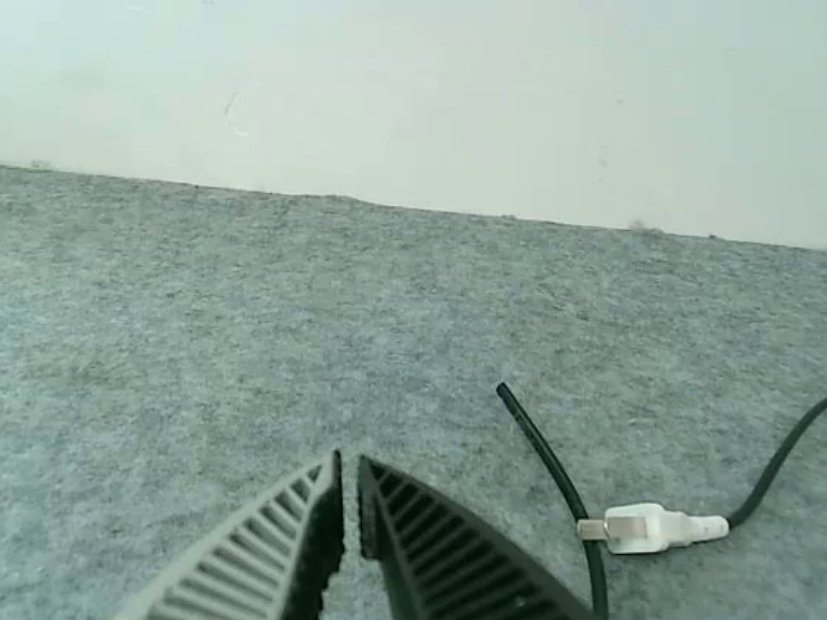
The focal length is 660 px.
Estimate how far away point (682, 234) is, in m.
0.41
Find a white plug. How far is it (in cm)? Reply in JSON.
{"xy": [640, 529], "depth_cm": 20.9}
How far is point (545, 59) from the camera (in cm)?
37.2
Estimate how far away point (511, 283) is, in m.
0.36
